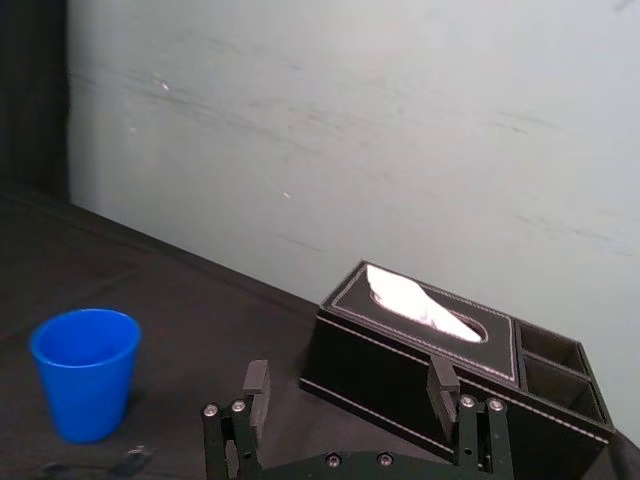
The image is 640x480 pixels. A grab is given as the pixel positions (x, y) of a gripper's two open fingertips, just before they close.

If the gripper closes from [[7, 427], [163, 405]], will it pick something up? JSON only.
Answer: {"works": false, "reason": "slips"}

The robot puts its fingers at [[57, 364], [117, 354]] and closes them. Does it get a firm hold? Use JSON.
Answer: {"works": false, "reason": "too_narrow"}

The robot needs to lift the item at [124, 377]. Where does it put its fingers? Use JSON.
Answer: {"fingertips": [[15, 378], [153, 356]]}

